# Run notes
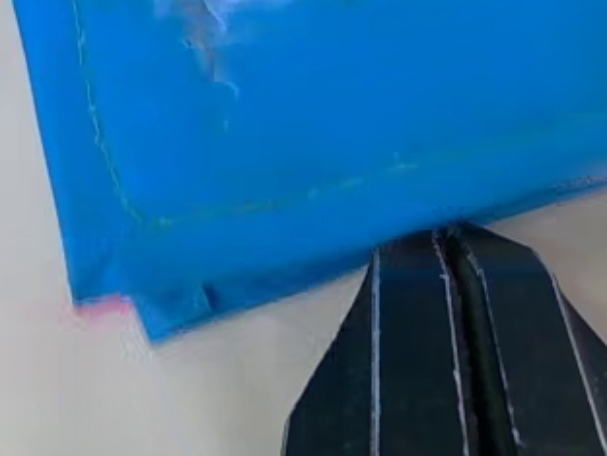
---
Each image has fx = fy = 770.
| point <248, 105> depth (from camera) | 9.4cm |
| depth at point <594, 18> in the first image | 9.6cm |
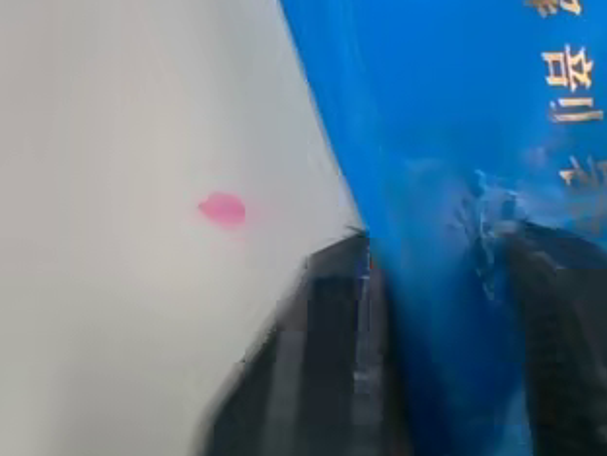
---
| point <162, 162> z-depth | 10.4cm |
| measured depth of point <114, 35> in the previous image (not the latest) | 9.6cm |
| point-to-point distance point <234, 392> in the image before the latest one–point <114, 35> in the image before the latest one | 4.7cm |
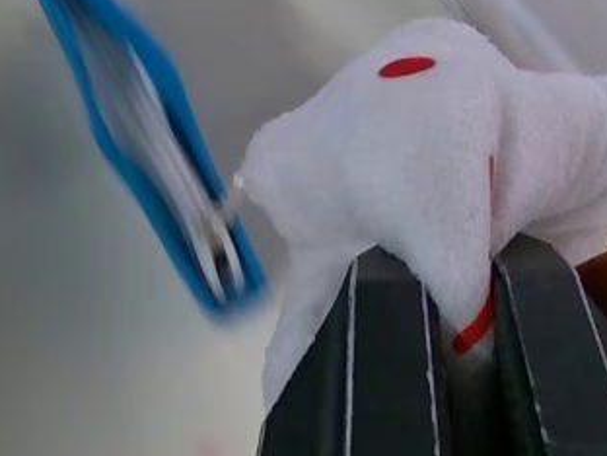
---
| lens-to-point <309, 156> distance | 9.7cm |
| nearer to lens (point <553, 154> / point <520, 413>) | Point <520, 413> |
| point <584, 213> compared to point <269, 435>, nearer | Point <269, 435> |
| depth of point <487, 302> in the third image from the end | 7.3cm |
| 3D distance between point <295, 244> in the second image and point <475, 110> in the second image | 3.1cm |
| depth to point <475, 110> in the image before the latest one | 10.4cm |
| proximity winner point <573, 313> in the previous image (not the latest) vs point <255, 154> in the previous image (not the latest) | Point <573, 313> in the previous image (not the latest) |
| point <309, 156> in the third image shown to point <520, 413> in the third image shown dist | 4.5cm |
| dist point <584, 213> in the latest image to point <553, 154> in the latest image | 1.1cm |
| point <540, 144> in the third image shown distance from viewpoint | 9.0cm |
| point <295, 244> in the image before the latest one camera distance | 10.3cm |
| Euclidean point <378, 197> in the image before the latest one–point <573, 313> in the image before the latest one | 3.3cm |
